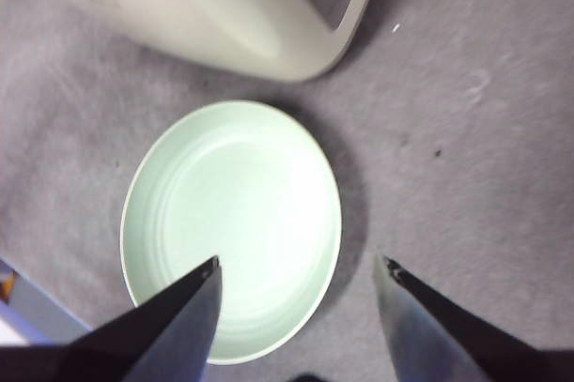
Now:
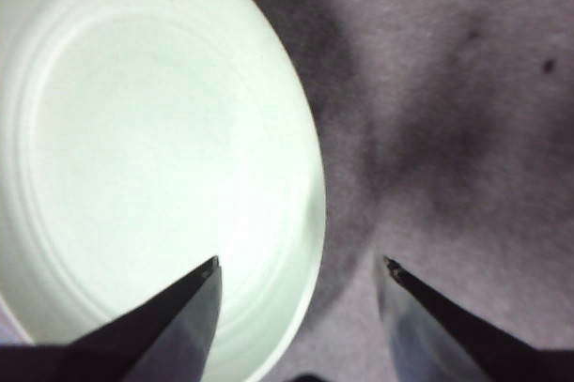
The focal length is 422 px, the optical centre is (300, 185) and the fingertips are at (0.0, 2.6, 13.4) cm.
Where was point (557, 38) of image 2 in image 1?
[440, 141]
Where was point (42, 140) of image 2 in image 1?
[173, 212]
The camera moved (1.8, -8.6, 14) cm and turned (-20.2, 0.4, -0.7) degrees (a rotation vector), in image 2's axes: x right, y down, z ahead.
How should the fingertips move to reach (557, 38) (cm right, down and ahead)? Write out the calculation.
In image 1: (440, 141)
Lens distortion: small
With the camera's turn undone = (440, 141) rotated by (20.2, -0.4, 0.7) degrees = (453, -20)
Parallax in x = 453 - 557 = -104 px
Pixels from centre = 453 - 300 = 153 px
Depth = (focal length × move right - pixels from centre × move ahead) / parallax = (422 × 1.8 - 153 × 14) / (-104) = (759.6 - 2142) / (-104) = -1382.4 / (-104) = 13.3 cm
Right of the camera = (x - centre x) × depth / focal length = (557 - 300) × 13.3 / 422 = 8.1 cm
Down from the camera = (y - centre y) × depth / focal length = (38 - 185) × 13.3 / 422 = -4.6 cm
From the fingertips = (right, down, depth) - fingertips = (8.1, -4.6, 13.3) - (0.0, 2.6, 13.4) = (8.1, -7.2, -0.1) cm
Would the fingertips close on that exact spot? no
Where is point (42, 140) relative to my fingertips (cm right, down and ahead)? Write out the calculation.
In image 1: (173, 212)
Lens distortion: small
With the camera's turn undone = (173, 212) rotated by (20.2, -0.4, 0.7) degrees = (165, 58)
Parallax in x = 165 - 42 = 123 px
Pixels from centre = 165 - 300 = -135 px
Depth = (focal length × move right - pixels from centre × move ahead) / parallax = (422 × 1.8 - (-135) × 14) / 123 = (759.6 - (-1890)) / 123 = 2649.6 / 123 = 21.5 cm
Right of the camera = (x - centre x) × depth / focal length = (42 - 300) × 21.5 / 422 = -13.1 cm
Down from the camera = (y - centre y) × depth / focal length = (140 - 185) × 21.5 / 422 = -2.3 cm
From the fingertips = (right, down, depth) - fingertips = (-13.1, -2.3, 21.5) - (0.0, 2.6, 13.4) = (-13.1, -4.9, 8.1) cm
Would the fingertips close on that exact spot? no
